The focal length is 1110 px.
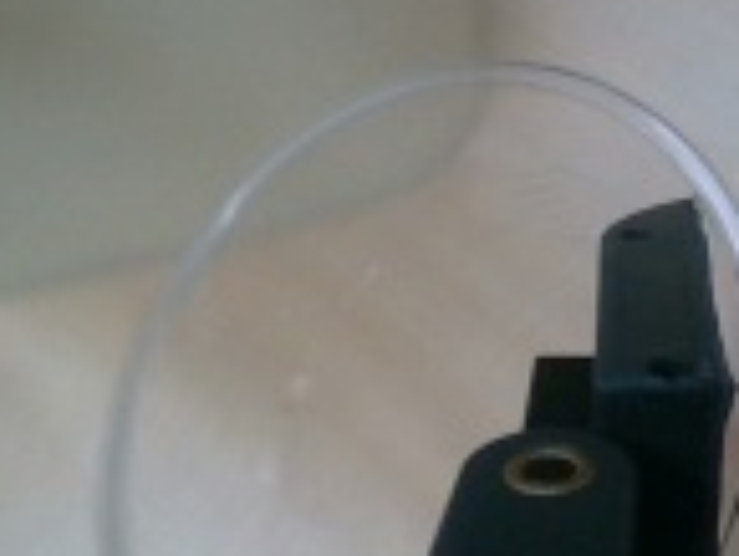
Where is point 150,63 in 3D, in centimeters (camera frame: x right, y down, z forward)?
(-3.8, -3.9, 21.2)

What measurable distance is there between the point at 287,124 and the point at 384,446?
0.07m

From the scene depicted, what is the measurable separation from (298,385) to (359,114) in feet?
0.18

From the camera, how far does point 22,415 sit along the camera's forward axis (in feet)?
0.80

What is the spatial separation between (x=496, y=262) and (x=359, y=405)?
0.125 ft

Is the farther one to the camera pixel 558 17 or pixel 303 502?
pixel 558 17

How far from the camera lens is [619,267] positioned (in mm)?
97

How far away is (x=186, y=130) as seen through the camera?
225mm

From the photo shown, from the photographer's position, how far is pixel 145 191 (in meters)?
0.23

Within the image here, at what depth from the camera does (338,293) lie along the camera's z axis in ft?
0.76

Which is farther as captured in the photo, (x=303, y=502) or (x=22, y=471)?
(x=22, y=471)

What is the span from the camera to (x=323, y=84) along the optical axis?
228 millimetres

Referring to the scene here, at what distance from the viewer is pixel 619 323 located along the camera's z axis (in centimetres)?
8.6

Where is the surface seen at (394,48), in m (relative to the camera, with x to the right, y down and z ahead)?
(0.006, -0.048, 0.233)

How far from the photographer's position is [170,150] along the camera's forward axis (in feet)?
0.74

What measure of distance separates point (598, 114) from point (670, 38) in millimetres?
24

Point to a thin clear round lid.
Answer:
(308, 303)
